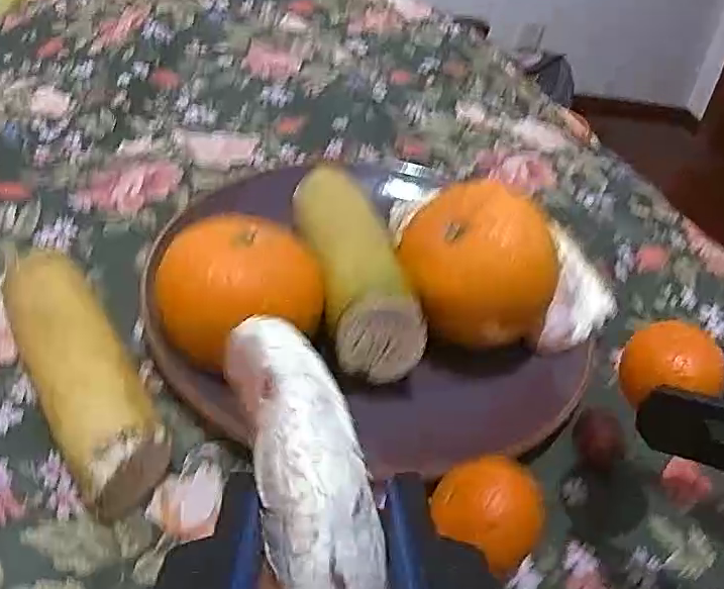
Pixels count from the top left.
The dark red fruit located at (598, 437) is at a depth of 0.220 meters.
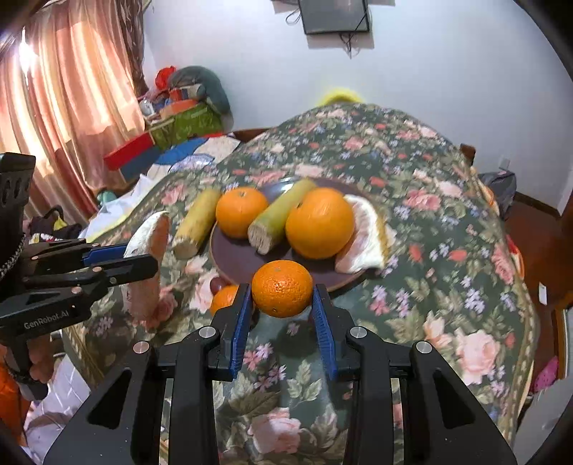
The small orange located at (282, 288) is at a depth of 0.106 meters.
